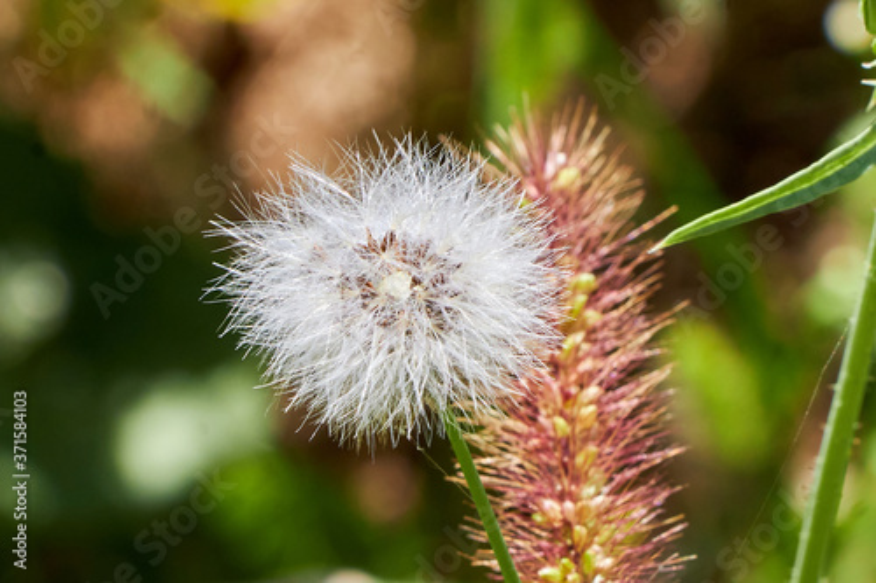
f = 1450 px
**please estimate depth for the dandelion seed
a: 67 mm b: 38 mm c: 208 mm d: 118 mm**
d

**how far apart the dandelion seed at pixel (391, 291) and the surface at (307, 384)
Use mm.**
10 mm

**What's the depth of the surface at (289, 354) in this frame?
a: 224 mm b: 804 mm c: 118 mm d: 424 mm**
c

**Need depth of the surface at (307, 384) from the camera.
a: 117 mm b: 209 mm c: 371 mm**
a

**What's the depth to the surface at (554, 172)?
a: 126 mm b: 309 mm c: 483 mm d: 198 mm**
a

